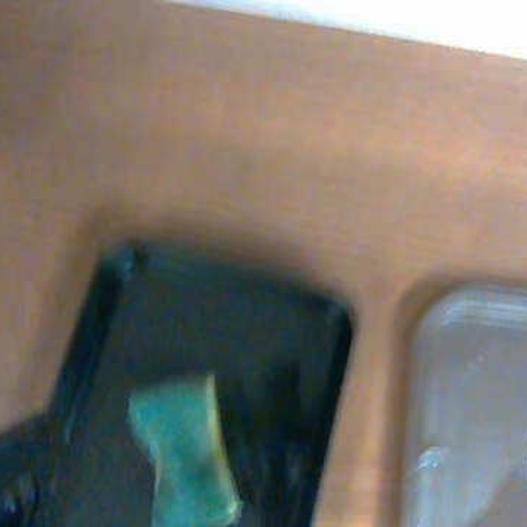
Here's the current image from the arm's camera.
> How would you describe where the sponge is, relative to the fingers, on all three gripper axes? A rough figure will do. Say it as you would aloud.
Left: nine centimetres, down: twenty centimetres and forward: eighteen centimetres
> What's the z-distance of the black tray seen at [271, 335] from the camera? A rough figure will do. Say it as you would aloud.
Thirty-nine centimetres
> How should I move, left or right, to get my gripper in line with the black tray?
Left
